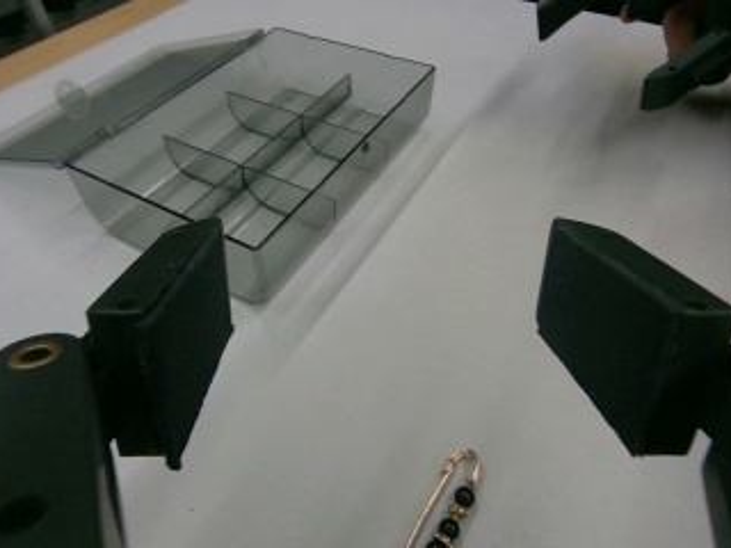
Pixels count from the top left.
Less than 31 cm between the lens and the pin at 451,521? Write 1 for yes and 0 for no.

1

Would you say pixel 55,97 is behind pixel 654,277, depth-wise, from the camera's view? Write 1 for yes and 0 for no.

1

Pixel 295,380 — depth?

21.7 cm.

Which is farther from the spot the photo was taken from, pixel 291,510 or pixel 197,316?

Pixel 291,510.

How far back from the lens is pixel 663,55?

41.4 cm.

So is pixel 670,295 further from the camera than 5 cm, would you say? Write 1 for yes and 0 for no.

1

